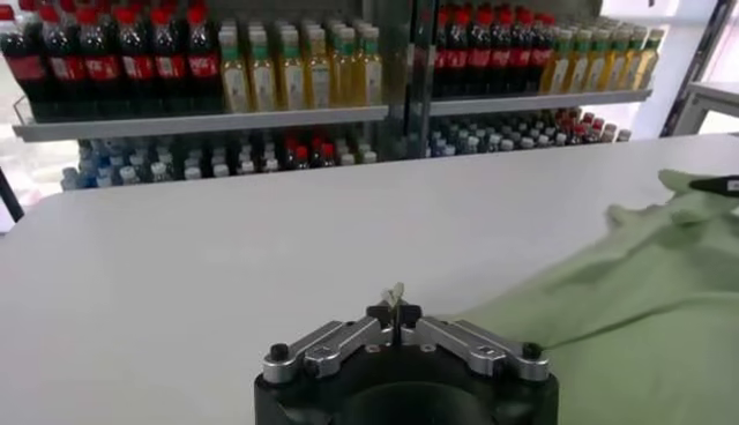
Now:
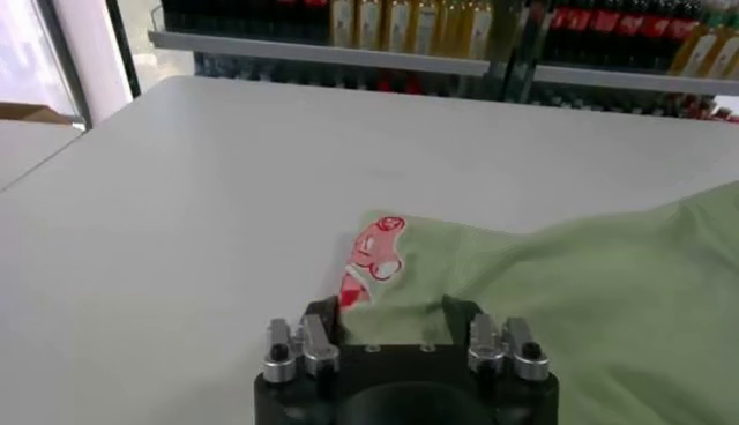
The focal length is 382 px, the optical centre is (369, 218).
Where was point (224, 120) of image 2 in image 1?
[121, 242]
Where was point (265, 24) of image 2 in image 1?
[153, 102]
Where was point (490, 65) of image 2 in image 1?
[388, 108]
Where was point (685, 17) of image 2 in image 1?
[541, 47]
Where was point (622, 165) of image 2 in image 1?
[525, 208]
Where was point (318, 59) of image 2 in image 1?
[218, 128]
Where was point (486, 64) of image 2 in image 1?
[385, 108]
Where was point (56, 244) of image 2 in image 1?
out of view
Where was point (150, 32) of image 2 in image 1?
[16, 127]
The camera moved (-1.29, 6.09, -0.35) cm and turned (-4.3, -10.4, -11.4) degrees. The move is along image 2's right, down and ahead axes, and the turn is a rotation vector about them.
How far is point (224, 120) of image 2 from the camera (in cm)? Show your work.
Same point in image 1: (121, 242)
Lens distortion: small
Without the rotation = (121, 242) rotated by (4.3, 10.4, 11.4) degrees = (212, 174)
Disparity in y = 174 - 120 = 54 px
Pixels from centre = 174 - 218 = -44 px
Depth = (focal length * move down - pixels from centre * move ahead) / disparity = (382 * 6.09 - (-44) * (-0.35)) / 54 = (2326.38 - 15.4) / 54 = 2310.98 / 54 = 42.8 cm
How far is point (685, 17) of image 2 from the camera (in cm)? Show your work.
Same point in image 1: (541, 47)
Lens distortion: small
Without the rotation = (541, 47) rotated by (4.3, 10.4, 11.4) degrees = (682, 40)
Disparity in y = 40 - 17 = 23 px
Pixels from centre = 40 - 218 = -178 px
Depth = (focal length * move down - pixels from centre * move ahead) / disparity = (382 * 6.09 - (-178) * (-0.35)) / 23 = (2326.38 - 62.3) / 23 = 2264.08 / 23 = 98.4 cm
